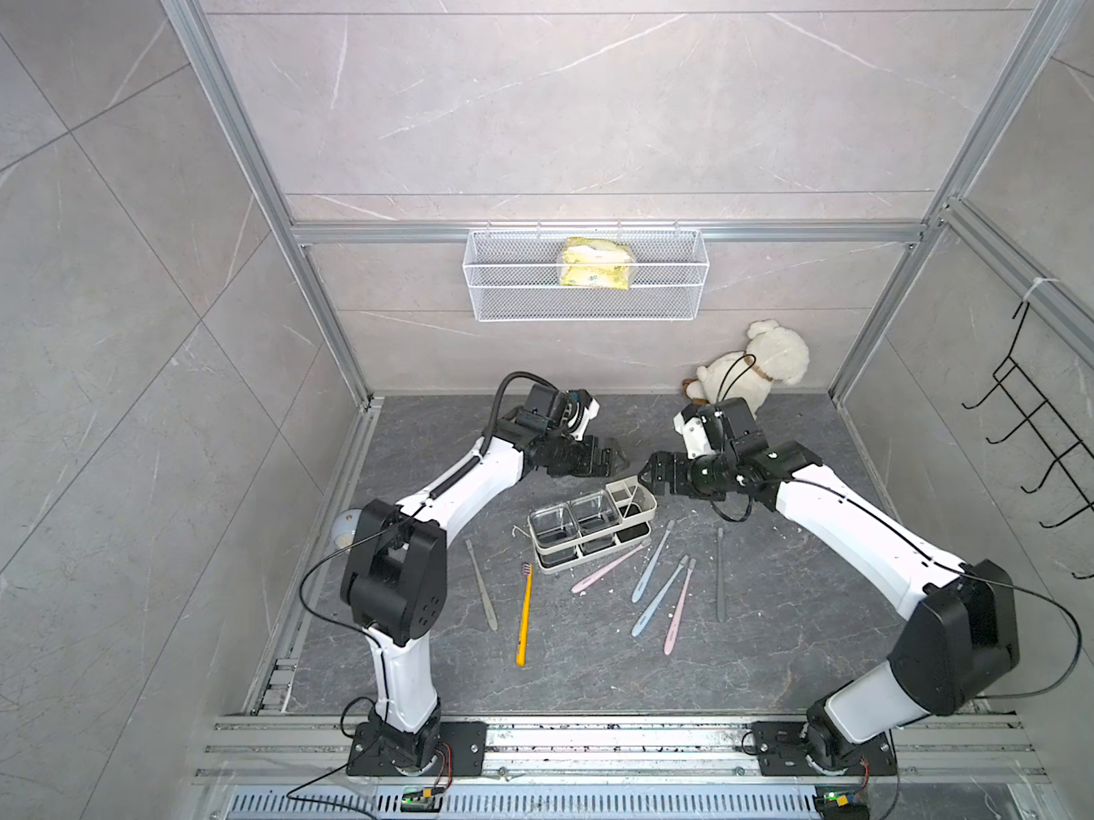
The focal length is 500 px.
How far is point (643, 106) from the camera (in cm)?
78.7
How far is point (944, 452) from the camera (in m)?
0.94
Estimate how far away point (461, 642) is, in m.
0.86
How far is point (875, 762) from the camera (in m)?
0.74
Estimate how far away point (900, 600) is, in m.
0.47
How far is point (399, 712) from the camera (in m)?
0.61
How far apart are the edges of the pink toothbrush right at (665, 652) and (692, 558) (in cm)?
17.8
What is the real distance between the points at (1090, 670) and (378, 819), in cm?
99.4
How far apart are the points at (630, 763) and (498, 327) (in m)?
0.86
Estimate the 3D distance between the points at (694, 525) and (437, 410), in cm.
65.5
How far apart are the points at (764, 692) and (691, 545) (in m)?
0.27
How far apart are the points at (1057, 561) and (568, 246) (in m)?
0.90
